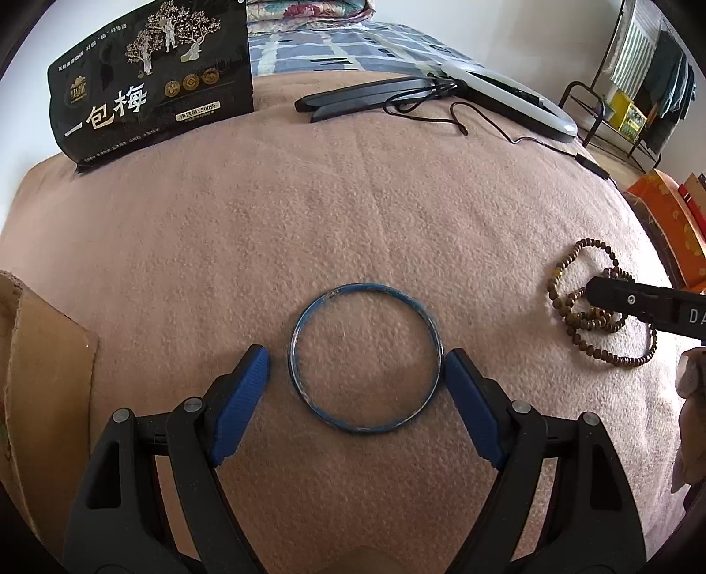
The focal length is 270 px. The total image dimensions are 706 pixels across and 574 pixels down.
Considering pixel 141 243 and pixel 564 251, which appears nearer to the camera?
pixel 141 243

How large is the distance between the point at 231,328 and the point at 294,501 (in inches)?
3.19

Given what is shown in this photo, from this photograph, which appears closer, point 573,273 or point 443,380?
point 443,380

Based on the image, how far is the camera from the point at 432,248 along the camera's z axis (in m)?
0.145

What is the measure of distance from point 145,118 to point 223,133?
91mm

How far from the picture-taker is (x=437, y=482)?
0.086 metres

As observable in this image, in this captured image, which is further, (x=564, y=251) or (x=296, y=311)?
(x=564, y=251)

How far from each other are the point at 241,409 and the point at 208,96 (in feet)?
0.838

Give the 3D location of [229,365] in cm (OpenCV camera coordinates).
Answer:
(-5.4, 3.8, 10.6)

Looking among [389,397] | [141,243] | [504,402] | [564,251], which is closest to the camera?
[504,402]

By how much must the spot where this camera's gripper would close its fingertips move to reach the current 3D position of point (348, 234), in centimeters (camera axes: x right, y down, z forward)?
(-0.3, -5.9, 1.5)

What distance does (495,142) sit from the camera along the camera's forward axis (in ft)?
0.731

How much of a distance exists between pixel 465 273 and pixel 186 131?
0.272 metres

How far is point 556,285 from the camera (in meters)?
0.140

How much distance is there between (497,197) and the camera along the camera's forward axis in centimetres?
17.6

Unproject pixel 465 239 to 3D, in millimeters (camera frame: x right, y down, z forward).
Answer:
(66, -23, 151)

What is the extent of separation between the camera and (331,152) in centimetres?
18.4

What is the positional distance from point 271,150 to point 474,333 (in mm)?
182

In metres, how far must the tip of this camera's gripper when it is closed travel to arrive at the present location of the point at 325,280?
0.037

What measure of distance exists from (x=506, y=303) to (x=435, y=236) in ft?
0.183

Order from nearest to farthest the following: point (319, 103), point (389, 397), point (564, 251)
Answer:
point (389, 397), point (564, 251), point (319, 103)

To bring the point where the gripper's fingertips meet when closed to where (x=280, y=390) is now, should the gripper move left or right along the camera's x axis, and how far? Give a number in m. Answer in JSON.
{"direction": "left", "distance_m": 0.030}

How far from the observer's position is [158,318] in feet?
0.366

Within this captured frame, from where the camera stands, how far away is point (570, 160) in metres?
0.244

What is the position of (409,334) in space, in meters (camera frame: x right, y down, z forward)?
(0.025, 0.025, 0.120)

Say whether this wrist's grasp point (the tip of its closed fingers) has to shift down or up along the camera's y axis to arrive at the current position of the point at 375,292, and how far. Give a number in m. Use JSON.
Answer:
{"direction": "up", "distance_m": 0.028}

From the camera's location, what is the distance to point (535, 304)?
0.132m
